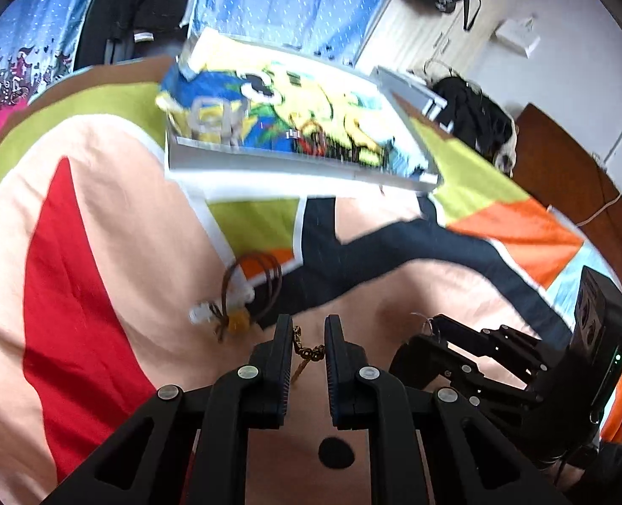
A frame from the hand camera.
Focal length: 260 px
Looking through the camera, point (309, 177) is about 24.2 cm away.
Point (479, 231) appears at a camera distance of 35.6 cm.
The distance separating point (309, 177) and point (95, 354) is roughly 23.5 cm.
Looking at point (206, 153) and point (95, 354), what sits nearer the lens is point (95, 354).
